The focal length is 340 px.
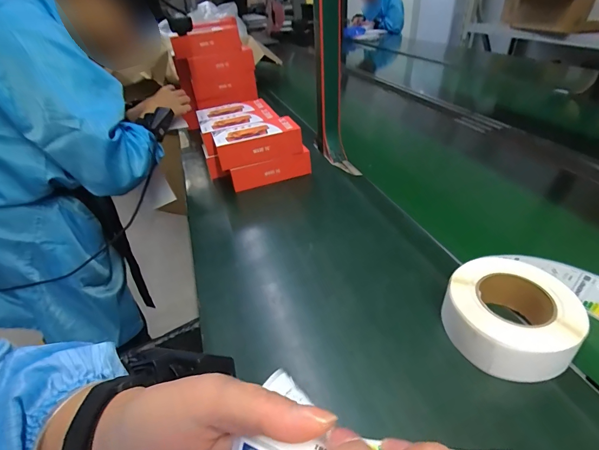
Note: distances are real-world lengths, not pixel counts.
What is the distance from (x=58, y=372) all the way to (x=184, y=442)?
0.459 feet

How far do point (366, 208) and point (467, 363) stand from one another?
1.037ft

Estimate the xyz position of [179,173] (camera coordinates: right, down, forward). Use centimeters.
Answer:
(-56.8, -24.2, 159.5)

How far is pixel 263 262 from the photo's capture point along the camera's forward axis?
0.545 meters

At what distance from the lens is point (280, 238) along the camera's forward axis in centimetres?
58.5

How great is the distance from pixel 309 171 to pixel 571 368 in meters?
0.565

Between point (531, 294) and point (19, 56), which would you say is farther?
point (19, 56)

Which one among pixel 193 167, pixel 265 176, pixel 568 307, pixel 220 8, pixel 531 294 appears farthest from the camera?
pixel 220 8

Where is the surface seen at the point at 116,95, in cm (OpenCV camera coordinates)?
(-31.0, -21.9, 57.2)

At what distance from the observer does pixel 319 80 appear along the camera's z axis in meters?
0.779

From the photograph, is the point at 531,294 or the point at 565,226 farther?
the point at 565,226

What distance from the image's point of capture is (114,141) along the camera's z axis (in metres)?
0.540

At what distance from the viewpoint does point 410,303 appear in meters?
0.463

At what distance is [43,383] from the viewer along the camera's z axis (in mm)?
218

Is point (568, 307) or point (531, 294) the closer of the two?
point (568, 307)

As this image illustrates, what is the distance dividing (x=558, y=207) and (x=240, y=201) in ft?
7.411

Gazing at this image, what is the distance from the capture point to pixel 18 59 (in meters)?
0.500

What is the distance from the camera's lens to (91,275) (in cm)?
69.3

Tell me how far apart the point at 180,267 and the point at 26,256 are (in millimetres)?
969

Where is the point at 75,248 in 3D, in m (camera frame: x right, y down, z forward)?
(-0.438, 0.046, 0.660)

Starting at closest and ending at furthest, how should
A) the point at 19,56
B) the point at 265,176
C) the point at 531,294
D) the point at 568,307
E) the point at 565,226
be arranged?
the point at 568,307, the point at 531,294, the point at 19,56, the point at 265,176, the point at 565,226

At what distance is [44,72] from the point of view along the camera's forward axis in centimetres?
52.5

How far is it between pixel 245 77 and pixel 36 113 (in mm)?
564
